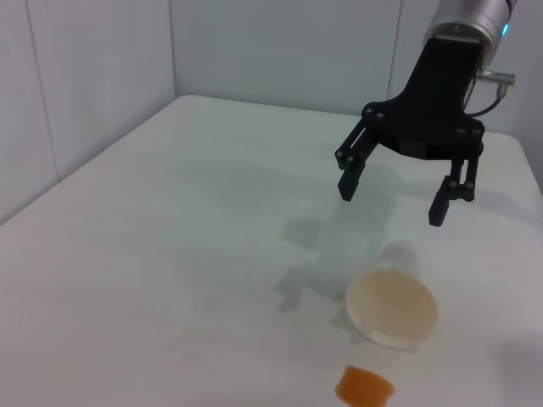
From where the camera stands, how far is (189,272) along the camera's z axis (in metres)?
0.495

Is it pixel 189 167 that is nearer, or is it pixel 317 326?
pixel 317 326

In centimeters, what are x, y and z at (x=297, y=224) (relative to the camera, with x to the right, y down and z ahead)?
(3.6, 2.1, 58.0)

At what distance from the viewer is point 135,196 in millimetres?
614

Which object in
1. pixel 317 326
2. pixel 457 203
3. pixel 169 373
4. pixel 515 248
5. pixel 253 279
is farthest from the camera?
pixel 457 203

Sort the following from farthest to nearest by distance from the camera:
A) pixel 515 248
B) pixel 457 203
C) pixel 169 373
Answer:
pixel 457 203 → pixel 515 248 → pixel 169 373

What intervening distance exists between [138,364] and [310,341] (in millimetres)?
137

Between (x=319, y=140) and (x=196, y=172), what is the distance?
218 millimetres

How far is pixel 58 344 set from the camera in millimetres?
407

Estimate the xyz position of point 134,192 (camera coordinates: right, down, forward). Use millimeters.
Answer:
(-158, -17, 624)

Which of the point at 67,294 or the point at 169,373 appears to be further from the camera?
the point at 67,294

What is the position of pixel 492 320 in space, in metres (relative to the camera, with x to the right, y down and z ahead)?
(0.200, 0.101, 0.460)

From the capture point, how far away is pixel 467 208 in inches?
24.99

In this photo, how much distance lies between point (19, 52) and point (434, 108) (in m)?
0.419

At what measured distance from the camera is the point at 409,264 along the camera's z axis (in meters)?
0.526

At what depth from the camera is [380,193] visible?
0.656 meters

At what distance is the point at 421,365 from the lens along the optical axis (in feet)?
1.347

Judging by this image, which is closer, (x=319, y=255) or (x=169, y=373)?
(x=169, y=373)

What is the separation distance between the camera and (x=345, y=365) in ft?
1.330

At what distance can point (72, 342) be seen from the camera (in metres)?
0.409

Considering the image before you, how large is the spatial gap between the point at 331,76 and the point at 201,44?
0.747 feet

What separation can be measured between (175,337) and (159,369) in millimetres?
34
